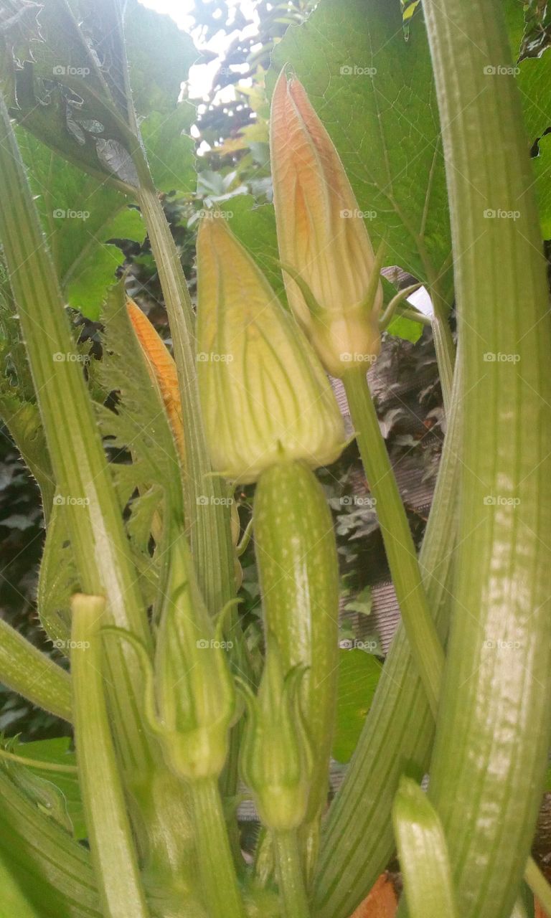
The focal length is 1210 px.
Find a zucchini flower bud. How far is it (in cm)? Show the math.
Pixel: (322, 237)
Endpoints: (284, 74), (353, 363)
Apparent size = sqrt((353 - 284)^2 + (363 - 74)^2) = 297 px
Actual size: about 10.1 cm
Depth = focal length * actual size / apparent size = 1210 * 10.1 / 297 = 41.1 cm
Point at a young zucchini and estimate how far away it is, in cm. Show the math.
Pixel: (300, 597)
Endpoints: (284, 462), (320, 815)
Apparent size = sqrt((320 - 284)^2 + (815 - 462)^2) = 355 px
Actual size: about 11.6 cm
Depth = focal length * actual size / apparent size = 1210 * 11.6 / 355 = 39.5 cm
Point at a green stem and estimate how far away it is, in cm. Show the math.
Pixel: (196, 455)
Endpoints: (138, 150), (222, 606)
Apparent size = sqrt((222 - 138)^2 + (606 - 150)^2) = 464 px
Actual size: about 16.6 cm
Depth = focal length * actual size / apparent size = 1210 * 16.6 / 464 = 43.3 cm
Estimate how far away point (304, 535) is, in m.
0.396
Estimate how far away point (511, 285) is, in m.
0.372
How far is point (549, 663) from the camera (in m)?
0.363
